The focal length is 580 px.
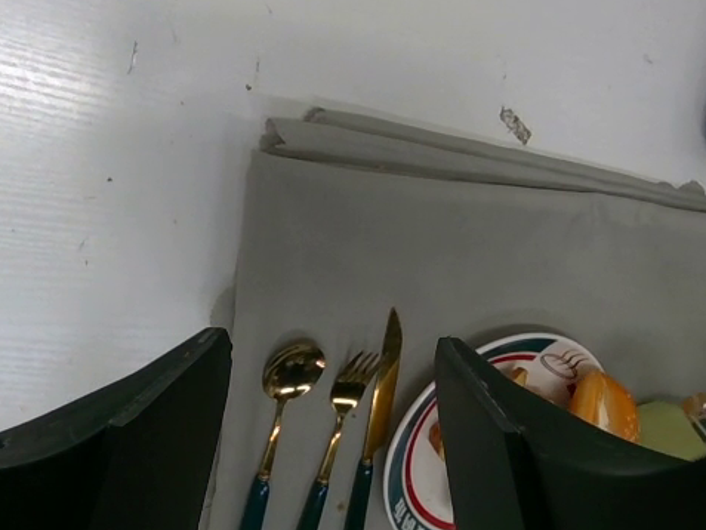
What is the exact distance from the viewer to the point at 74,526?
72 millimetres

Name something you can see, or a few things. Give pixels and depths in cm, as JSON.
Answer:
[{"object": "fork", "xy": [308, 518], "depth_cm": 40.8}, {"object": "knife", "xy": [378, 409], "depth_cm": 40.4}, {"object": "spoon", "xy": [280, 430], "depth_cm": 38.1}]

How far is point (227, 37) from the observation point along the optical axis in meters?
0.310

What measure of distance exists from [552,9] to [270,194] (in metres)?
0.219

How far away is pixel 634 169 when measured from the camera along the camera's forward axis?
434 mm

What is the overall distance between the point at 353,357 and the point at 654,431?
27.1 cm

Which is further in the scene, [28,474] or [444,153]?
[444,153]

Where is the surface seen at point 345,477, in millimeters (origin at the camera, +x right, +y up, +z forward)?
(-5, -153, 414)

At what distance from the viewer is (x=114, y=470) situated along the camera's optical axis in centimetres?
8.3

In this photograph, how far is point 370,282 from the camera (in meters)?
0.372

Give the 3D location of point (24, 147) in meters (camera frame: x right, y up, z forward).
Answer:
(-0.165, 0.059, 0.291)

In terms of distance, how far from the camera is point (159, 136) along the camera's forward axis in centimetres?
31.2

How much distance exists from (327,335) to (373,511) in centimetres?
15.3

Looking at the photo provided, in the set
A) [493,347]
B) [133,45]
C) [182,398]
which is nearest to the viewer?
[182,398]

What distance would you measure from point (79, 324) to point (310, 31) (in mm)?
208

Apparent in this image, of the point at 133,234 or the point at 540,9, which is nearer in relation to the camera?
the point at 133,234

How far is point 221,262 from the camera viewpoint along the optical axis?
343 mm

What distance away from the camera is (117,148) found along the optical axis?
1.005 feet
